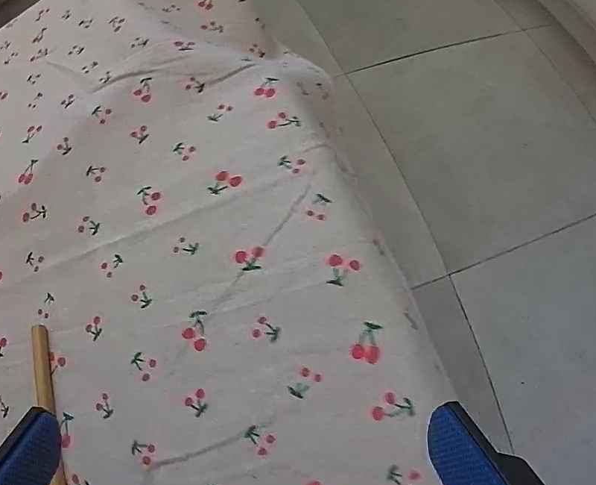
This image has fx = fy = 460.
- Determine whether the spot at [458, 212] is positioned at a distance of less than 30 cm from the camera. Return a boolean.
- False
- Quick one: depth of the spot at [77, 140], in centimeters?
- Roughly 25 cm
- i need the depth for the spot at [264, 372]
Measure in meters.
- Roughly 0.19 m
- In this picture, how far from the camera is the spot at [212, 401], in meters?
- Roughly 0.19 m
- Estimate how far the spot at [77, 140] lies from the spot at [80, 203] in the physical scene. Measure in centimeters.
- Roughly 4 cm
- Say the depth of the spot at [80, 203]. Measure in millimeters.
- Roughly 236 mm
